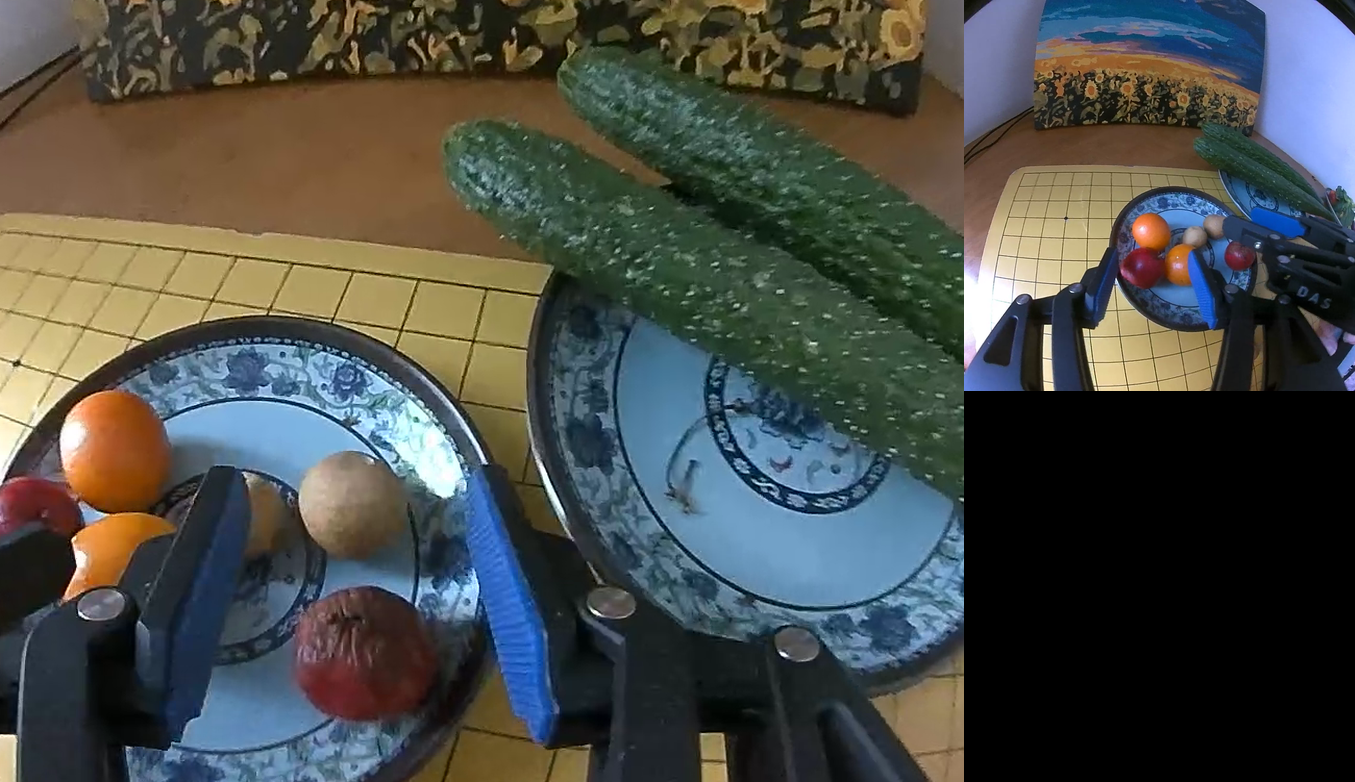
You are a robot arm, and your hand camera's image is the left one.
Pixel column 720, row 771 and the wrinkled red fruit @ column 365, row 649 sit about 0.094 meters from each other.
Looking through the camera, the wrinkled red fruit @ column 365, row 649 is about 0.118 meters away.
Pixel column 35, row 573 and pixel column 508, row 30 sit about 0.295 meters from each other.
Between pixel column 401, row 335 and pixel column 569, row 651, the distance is 0.139 meters.
